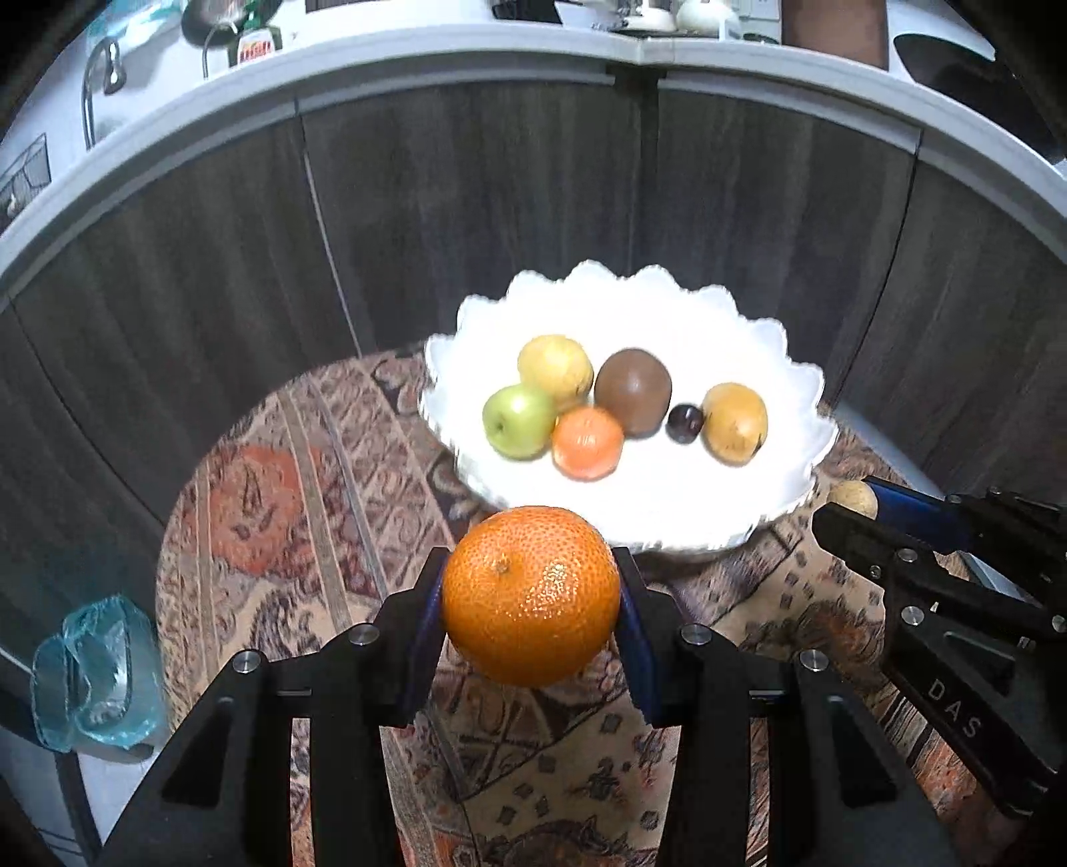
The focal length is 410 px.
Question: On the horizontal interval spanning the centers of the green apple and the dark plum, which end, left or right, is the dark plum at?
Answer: Right.

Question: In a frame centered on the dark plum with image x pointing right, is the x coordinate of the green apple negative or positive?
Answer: Negative.

